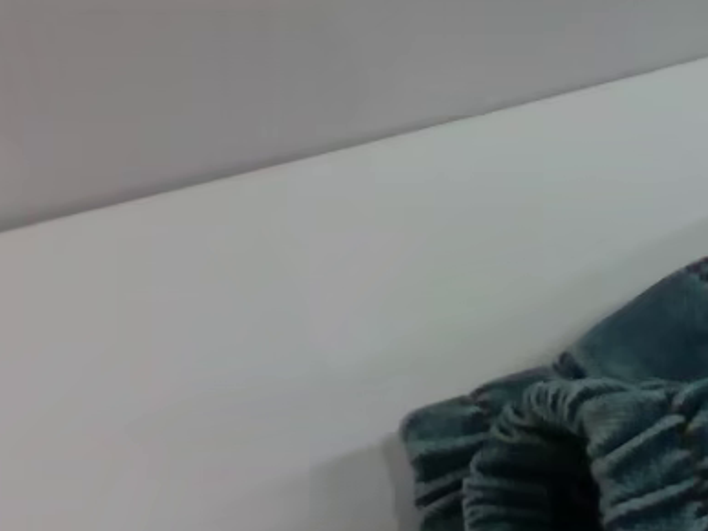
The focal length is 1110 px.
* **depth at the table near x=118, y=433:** 30.5 centimetres.
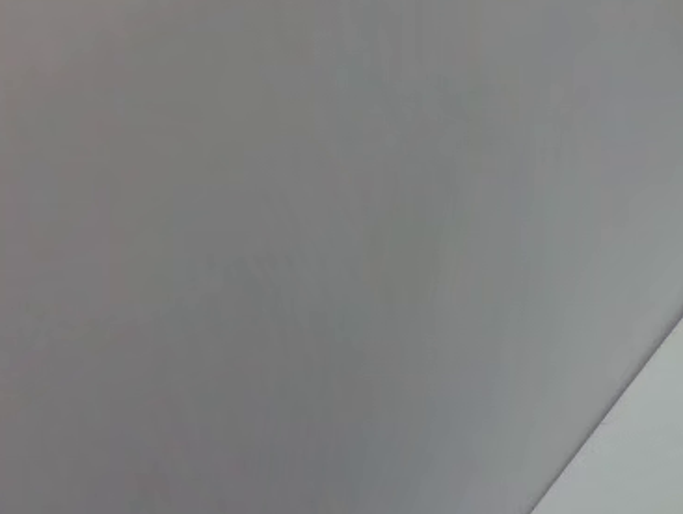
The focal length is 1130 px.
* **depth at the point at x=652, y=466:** 60.8 centimetres.
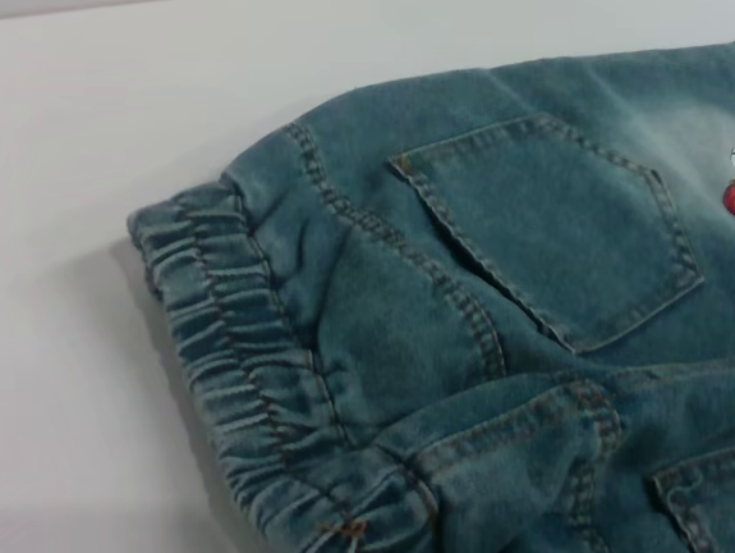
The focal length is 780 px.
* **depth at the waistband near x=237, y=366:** 29.5 centimetres.
